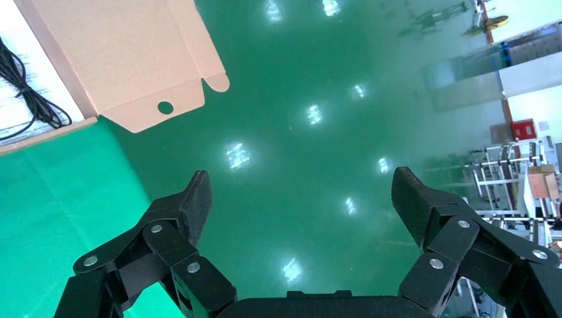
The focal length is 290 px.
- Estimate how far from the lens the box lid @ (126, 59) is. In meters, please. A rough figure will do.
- 0.42 meters or so.
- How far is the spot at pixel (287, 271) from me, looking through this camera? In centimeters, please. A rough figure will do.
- It's roughly 60 centimeters from the lens.
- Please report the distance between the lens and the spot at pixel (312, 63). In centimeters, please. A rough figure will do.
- Its depth is about 77 centimeters.
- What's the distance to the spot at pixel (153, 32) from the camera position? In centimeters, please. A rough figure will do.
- Estimated at 46 centimeters.
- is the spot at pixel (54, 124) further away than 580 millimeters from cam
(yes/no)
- no
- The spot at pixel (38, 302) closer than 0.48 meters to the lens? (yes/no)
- yes
